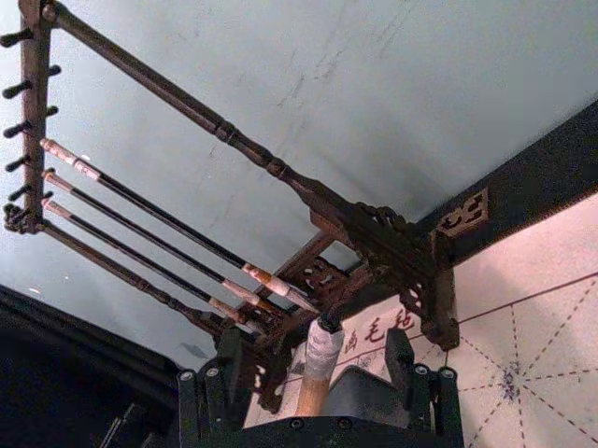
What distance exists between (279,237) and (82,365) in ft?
2.413

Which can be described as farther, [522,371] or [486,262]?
[486,262]

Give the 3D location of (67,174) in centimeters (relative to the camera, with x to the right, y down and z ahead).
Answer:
(-31.8, -7.0, 50.7)

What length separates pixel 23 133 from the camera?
287mm

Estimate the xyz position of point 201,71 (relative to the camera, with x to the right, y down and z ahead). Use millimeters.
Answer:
(-88, -142, 338)

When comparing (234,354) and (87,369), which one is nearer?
(234,354)

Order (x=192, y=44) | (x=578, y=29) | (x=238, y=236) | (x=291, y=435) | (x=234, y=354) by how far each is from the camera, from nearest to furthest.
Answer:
(x=291, y=435)
(x=234, y=354)
(x=578, y=29)
(x=192, y=44)
(x=238, y=236)

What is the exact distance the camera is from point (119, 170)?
0.473 meters

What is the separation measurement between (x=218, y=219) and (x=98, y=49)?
0.289 m

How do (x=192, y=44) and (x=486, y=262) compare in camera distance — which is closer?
(x=486, y=262)

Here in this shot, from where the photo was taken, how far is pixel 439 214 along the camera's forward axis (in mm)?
359

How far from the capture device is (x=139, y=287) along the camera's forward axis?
0.405 m

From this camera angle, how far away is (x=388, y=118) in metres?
0.321

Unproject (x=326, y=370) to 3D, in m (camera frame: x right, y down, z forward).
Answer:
(0.013, 0.063, 0.157)

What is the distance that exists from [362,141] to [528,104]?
13.4 cm

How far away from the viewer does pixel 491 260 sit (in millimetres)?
259

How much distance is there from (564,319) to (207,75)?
32.8cm

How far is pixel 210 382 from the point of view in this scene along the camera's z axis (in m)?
0.136

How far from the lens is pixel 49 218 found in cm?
57.0

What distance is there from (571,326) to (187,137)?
370 mm

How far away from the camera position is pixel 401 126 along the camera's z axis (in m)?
0.323

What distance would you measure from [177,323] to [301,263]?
576 millimetres

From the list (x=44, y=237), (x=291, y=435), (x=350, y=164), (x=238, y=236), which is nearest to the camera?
(x=291, y=435)
